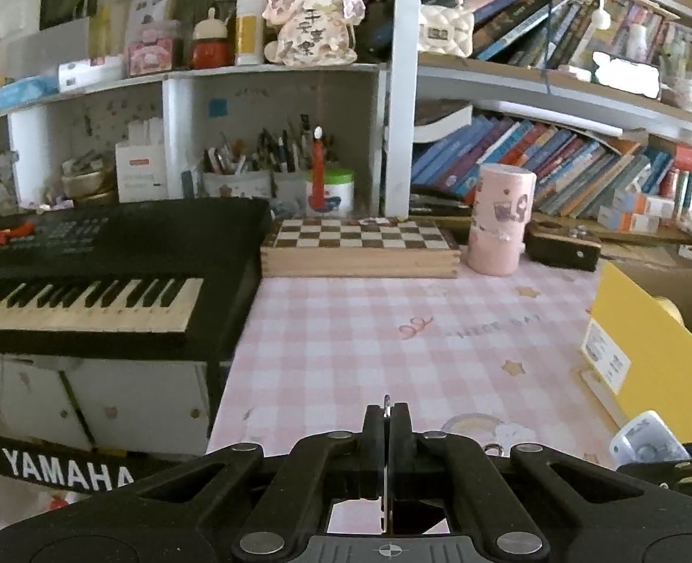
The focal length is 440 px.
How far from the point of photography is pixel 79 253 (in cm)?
61.6

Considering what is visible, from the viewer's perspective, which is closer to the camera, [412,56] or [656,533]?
[656,533]

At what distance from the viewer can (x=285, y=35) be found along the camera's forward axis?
60.8cm

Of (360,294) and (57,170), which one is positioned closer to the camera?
(360,294)

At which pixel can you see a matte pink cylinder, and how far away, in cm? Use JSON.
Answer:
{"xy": [500, 220], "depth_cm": 61.8}

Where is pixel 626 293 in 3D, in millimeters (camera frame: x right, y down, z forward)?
(280, 8, 377)

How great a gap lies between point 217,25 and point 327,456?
783 mm

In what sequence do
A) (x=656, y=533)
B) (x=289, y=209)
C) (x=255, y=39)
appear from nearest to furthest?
(x=656, y=533) → (x=255, y=39) → (x=289, y=209)

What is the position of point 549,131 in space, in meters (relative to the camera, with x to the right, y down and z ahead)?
(0.394, -0.304, 0.769)

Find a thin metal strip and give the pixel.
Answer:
(386, 406)

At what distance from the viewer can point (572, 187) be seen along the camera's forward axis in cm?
81.6

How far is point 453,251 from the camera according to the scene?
62.1cm

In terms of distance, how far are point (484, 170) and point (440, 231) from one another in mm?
125

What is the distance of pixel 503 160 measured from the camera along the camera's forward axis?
0.795 m

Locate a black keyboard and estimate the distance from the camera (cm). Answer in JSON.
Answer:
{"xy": [68, 279], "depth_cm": 57.6}

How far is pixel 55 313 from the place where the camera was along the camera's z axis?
511 millimetres

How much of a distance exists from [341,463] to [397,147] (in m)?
0.667

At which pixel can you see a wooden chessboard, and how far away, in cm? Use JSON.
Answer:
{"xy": [362, 247], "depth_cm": 62.1}

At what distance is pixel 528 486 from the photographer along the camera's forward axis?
0.244ft

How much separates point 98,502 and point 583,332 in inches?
22.27

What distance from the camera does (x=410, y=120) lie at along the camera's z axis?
0.681 meters
